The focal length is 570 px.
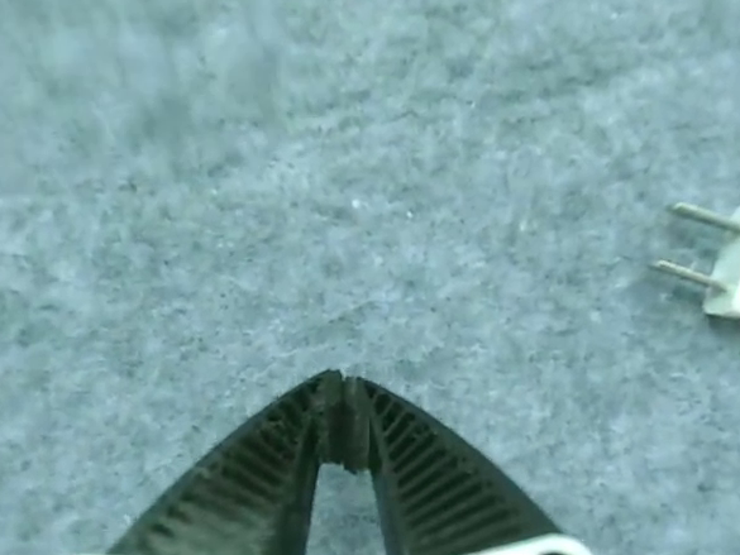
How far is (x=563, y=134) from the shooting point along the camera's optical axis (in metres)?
0.123

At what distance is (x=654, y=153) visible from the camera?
0.398 feet

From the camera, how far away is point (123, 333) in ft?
0.444

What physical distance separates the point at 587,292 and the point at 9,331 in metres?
0.134

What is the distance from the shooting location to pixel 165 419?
0.443 feet

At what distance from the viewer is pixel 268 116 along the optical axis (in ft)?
0.428

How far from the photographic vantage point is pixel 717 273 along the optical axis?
11.9 cm

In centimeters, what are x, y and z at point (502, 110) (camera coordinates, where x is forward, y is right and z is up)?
(12.5, 2.9, 3.7)

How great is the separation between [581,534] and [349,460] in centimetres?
5.6

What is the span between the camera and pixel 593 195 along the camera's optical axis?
0.123 m

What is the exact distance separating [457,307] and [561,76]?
0.182 feet

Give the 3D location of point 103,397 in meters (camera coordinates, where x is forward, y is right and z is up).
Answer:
(0.136, -0.062, -0.028)

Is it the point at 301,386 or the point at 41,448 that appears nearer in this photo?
the point at 301,386

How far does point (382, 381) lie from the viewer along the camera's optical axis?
5.09 inches

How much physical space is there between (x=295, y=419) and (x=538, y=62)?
0.091 metres

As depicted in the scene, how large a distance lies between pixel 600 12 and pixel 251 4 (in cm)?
7.7

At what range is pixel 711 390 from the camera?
0.400 ft

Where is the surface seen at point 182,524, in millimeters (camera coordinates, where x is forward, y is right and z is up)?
(84, -27, -36)
